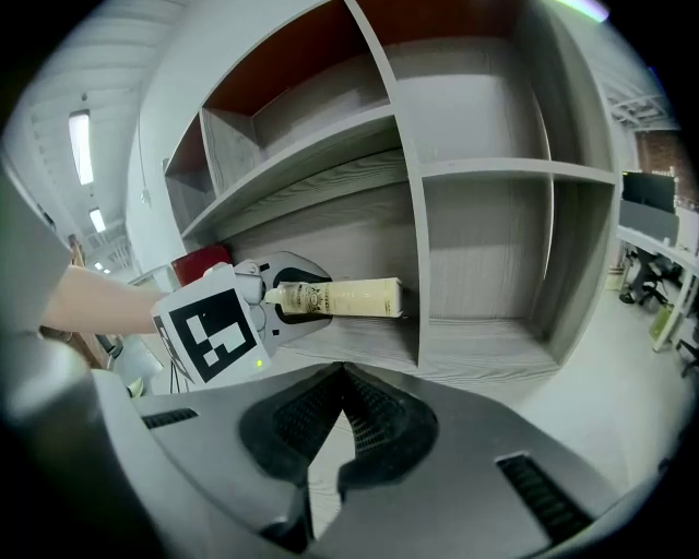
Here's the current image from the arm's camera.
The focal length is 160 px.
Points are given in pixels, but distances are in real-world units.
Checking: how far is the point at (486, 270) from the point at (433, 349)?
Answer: ~175 mm.
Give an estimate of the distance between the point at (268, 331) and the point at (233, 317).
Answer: ~55 mm.
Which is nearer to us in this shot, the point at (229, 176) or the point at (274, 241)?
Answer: The point at (229, 176).
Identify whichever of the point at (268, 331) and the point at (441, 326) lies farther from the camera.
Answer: The point at (441, 326).
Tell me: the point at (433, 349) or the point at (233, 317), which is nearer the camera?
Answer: The point at (233, 317).
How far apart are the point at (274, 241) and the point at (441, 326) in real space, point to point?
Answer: ~440 mm.
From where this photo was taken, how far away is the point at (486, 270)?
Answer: ~251 mm.
